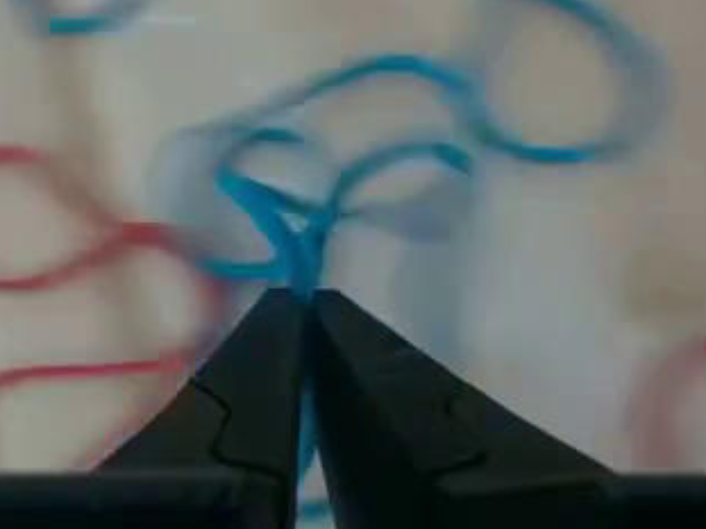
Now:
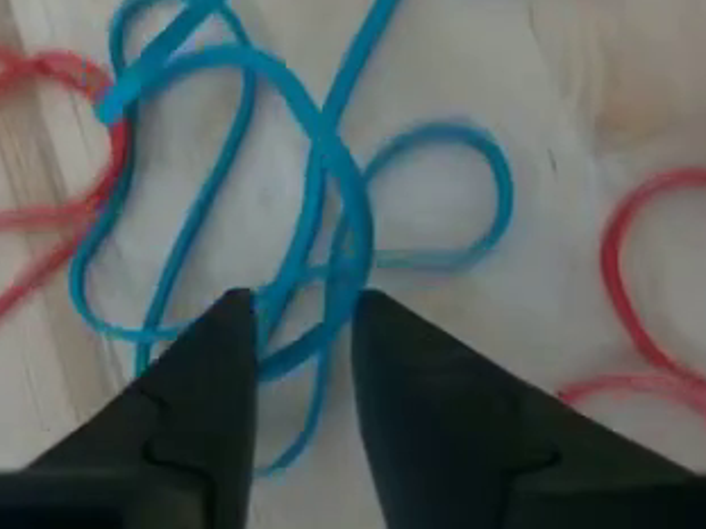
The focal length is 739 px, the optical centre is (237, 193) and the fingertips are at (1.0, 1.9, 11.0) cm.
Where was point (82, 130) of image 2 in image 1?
[182, 289]
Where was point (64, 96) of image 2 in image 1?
[166, 261]
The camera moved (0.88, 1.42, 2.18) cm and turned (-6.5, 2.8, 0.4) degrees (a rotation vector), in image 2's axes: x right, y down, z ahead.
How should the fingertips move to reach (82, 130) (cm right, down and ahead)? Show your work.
Same point in image 1: (182, 289)
Lens distortion: small
With the camera's turn undone = (182, 289) rotated by (6.5, -2.8, -0.4) degrees = (146, 205)
Disparity in y = 205 − 130 = 75 px
Pixels from centre = 205 − 193 = 12 px
Depth = (focal length × move down − pixels from centre × move ahead) / disparity = (739 × 1.42 − 12 × 2.18) / 75 = (1049.38 − 26.16) / 75 = 1023.22 / 75 = 13.6 cm
Right of the camera = (x − centre x) × depth / focal length = (82 − 237) × 13.6 / 739 = -2.9 cm
Down from the camera = (y − centre y) × depth / focal length = (130 − 193) × 13.6 / 739 = -1.2 cm
From the fingertips = (right, down, depth) − fingertips = (-2.9, -1.2, 13.6) − (1.0, 1.9, 11.0) = (-3.9, -3.1, 2.6) cm
If I closed now, would that point be between the fingertips? no
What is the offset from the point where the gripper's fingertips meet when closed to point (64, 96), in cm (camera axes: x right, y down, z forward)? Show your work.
Same point in image 1: (166, 261)
Lens distortion: small
With the camera's turn undone = (166, 261) rotated by (6.5, -2.8, -0.4) degrees = (130, 178)
Disparity in y = 178 − 96 = 82 px
Pixels from centre = 178 − 193 = -15 px
Depth = (focal length × move down − pixels from centre × move ahead) / disparity = (739 × 1.42 − (-15) × 2.18) / 82 = (1049.38 − (-32.7)) / 82 = 1082.08 / 82 = 13.2 cm
Right of the camera = (x − centre x) × depth / focal length = (64 − 237) × 13.2 / 739 = -3.1 cm
Down from the camera = (y − centre y) × depth / focal length = (96 − 193) × 13.2 / 739 = -1.7 cm
From the fingertips = (right, down, depth) − fingertips = (-3.1, -1.7, 13.2) − (1.0, 1.9, 11.0) = (-4.1, -3.6, 2.2) cm
If I closed now, would that point be between the fingertips? no
